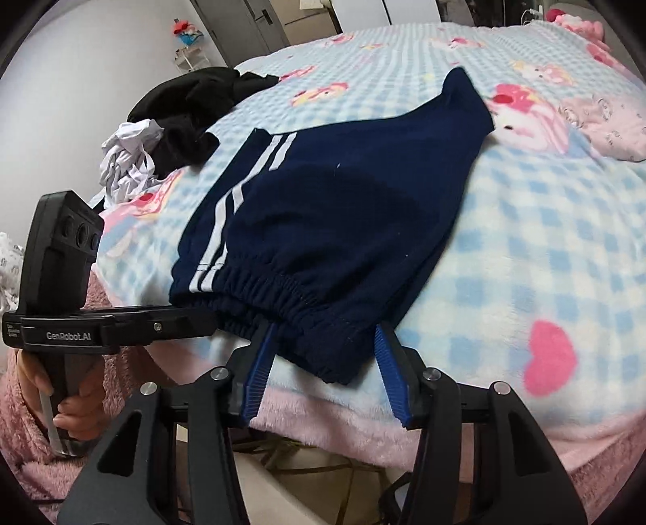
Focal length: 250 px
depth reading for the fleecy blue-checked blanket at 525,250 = 10.3 cm
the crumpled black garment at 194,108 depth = 48.9 cm
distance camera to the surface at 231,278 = 14.0 cm
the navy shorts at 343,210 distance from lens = 14.3 cm
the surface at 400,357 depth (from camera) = 8.6 cm
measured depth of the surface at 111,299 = 22.5 cm
